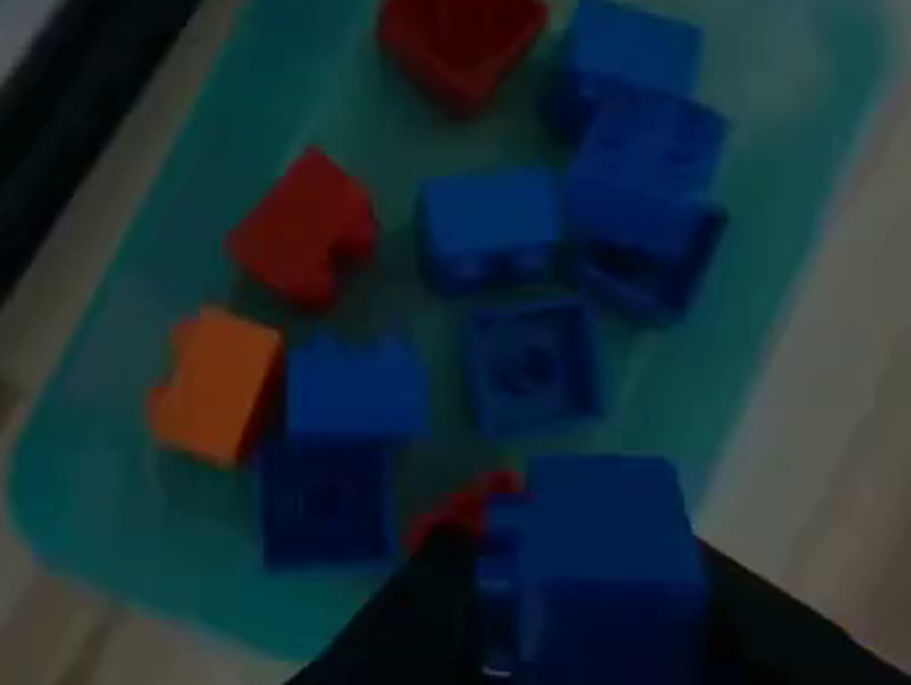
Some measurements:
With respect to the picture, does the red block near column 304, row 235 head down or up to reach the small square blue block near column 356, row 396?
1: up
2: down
2
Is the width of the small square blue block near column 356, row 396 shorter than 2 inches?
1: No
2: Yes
2
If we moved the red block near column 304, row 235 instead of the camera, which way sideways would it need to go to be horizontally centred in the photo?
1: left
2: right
2
